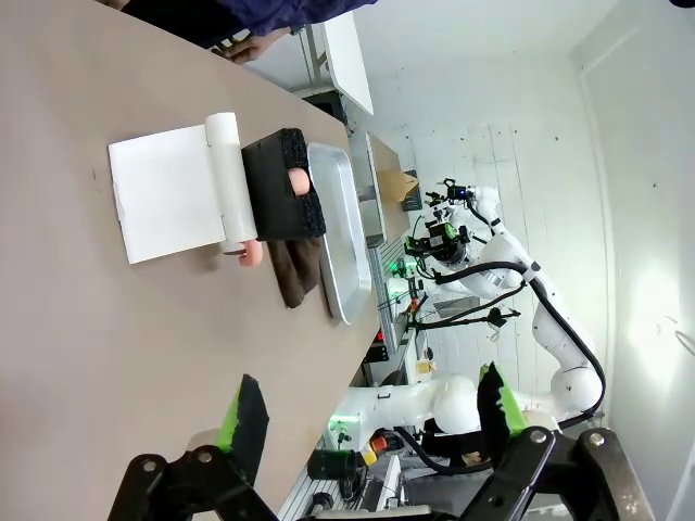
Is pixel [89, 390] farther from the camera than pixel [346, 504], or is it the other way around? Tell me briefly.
It would be pixel [346, 504].
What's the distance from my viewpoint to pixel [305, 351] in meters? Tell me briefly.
Pixel [305, 351] sits about 0.61m away.
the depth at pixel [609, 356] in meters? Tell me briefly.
3.82m.
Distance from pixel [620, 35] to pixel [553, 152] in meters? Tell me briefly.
It comes to 1.54m.
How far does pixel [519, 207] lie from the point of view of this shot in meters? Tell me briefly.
Its depth is about 3.85m.
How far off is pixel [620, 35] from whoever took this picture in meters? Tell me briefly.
2.23m or so.
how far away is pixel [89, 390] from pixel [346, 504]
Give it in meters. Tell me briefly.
1.00m or so.
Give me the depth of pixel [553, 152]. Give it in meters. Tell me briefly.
About 3.61m.
